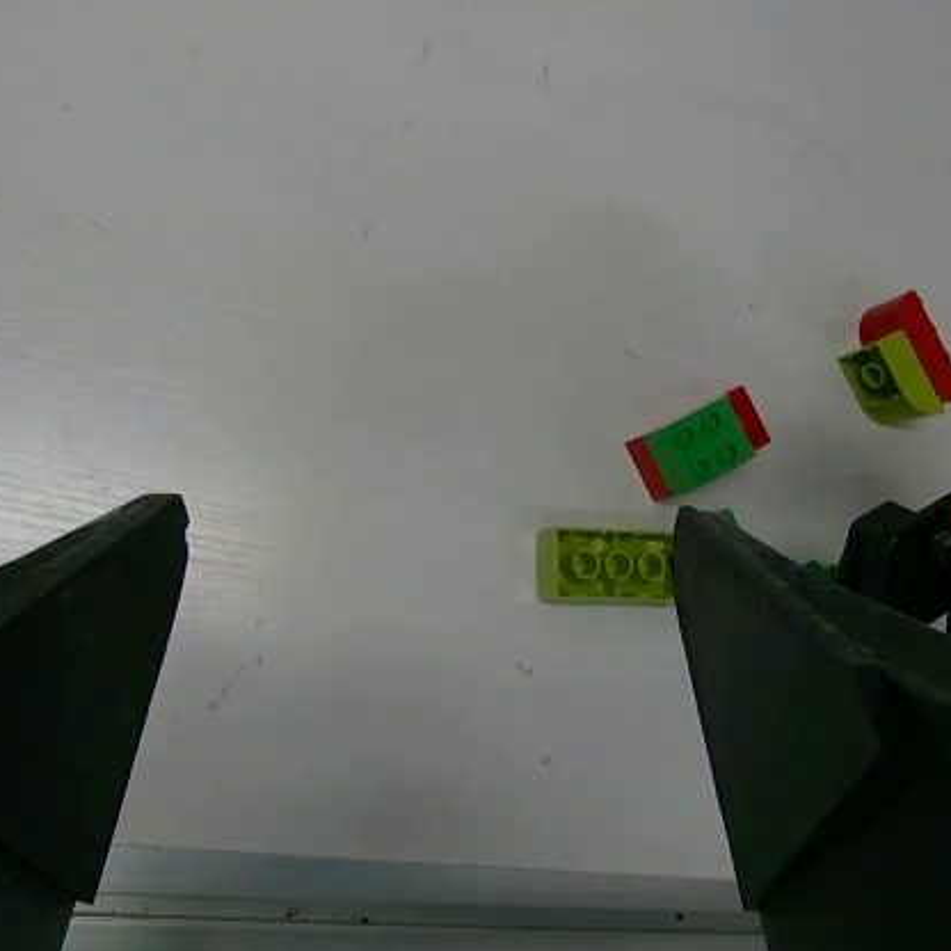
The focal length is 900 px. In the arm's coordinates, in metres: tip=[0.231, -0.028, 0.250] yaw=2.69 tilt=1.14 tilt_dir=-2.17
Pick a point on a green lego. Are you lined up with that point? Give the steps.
Green lego: pixel (888, 380)
Where the gripper would land if lowered straight down: (279, 591)
Offset right in the picture: about 0.300 m
Offset up in the picture: about 0.111 m
Picture right, in the arm's axes = (cos(yaw), sin(yaw)) = (cos(2.69), sin(2.69)) = (-0.900, 0.436)
Picture up, in the arm's axes = (-sin(yaw), cos(yaw)) = (-0.436, -0.900)
Move = offset right * picture right + offset up * picture up = 0.300 * (-0.900, 0.436) + 0.111 * (-0.436, -0.900) = (-0.318, 0.031) m
New position = tip + move = (0.231, -0.028) + (-0.318, 0.031) = (-0.087, 0.003) m
Distance to move = sqrt((-0.318)^2 + 0.031^2) = 0.320 m
Lined up (within 0.02 m)? 0.320 >= 0.02, so no
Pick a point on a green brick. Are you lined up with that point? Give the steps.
Green brick: pixel (705, 446)
Where the gripper would land if lowered straight down: (279, 591)
Offset right in the picture: about 0.180 m
Offset up in the picture: about 0.065 m
Picture right, in the arm's axes = (cos(yaw), sin(yaw)) = (cos(2.69), sin(2.69)) = (-0.900, 0.436)
Picture up, in the arm's axes = (-sin(yaw), cos(yaw)) = (-0.436, -0.900)
Move = offset right * picture right + offset up * picture up = 0.180 * (-0.900, 0.436) + 0.065 * (-0.436, -0.900) = (-0.190, 0.020) m
New position = tip + move = (0.231, -0.028) + (-0.190, 0.020) = (0.041, -0.008) m
Distance to move = sqrt((-0.190)^2 + 0.020^2) = 0.191 m
Lined up (within 0.02 m)? 0.191 >= 0.02, so no
